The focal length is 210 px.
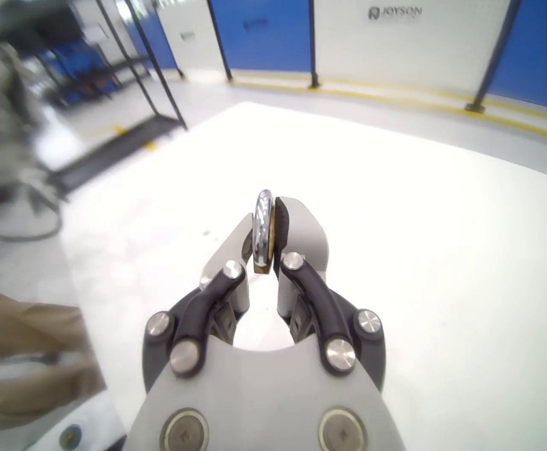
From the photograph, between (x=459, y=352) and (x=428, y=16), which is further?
(x=428, y=16)

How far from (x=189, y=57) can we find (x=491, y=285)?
13.406 feet

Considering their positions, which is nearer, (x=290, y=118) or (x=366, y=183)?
(x=366, y=183)

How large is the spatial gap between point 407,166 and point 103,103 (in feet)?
13.69

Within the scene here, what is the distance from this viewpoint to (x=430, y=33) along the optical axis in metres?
1.35

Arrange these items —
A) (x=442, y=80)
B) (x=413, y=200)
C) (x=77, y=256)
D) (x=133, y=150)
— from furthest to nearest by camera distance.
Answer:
(x=442, y=80) → (x=133, y=150) → (x=77, y=256) → (x=413, y=200)

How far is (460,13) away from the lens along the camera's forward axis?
1166 mm

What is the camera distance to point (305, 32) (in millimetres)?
1918

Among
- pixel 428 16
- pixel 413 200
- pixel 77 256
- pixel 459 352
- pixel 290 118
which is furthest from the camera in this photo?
pixel 428 16

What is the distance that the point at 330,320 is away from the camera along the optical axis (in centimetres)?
6.8

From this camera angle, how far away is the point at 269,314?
0.731 ft

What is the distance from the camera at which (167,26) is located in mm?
2842

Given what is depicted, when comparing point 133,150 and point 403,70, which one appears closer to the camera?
point 133,150

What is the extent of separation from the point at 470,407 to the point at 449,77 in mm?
2162

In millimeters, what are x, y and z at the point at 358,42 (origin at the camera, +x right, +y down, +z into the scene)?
(771, -1523, 1706)

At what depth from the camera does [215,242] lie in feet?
0.97

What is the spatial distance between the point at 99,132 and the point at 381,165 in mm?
3028

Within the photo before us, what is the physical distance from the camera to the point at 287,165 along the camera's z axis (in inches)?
15.47

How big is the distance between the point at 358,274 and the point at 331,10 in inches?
93.46

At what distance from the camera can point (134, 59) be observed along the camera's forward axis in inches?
37.12

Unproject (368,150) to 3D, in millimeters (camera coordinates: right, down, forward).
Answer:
(183, -122, 379)

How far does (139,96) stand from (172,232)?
3.53 metres

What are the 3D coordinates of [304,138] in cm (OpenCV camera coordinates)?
(7.6, -17.2, 44.9)
